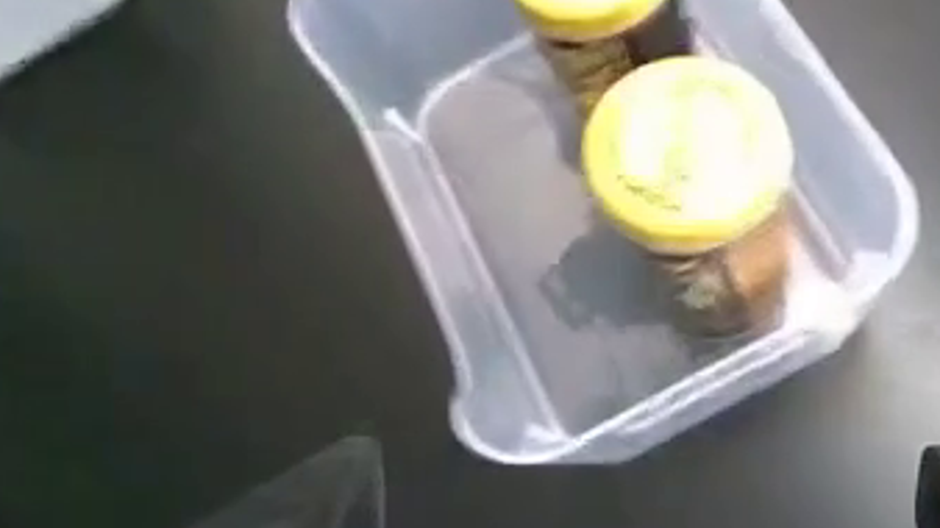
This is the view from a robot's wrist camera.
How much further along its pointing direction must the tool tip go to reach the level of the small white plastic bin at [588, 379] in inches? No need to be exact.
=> The approach depth from the fingertips to the small white plastic bin at [588, 379] is about 8 inches.
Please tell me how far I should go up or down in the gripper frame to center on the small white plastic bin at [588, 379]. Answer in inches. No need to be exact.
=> The up/down move of the end effector in its own frame that lines it up with the small white plastic bin at [588, 379] is 3 inches down.
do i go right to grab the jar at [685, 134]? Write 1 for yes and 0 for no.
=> 1
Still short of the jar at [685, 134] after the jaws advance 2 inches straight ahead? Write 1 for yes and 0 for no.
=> 1
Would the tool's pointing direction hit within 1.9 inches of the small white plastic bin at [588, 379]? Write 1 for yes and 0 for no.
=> 0
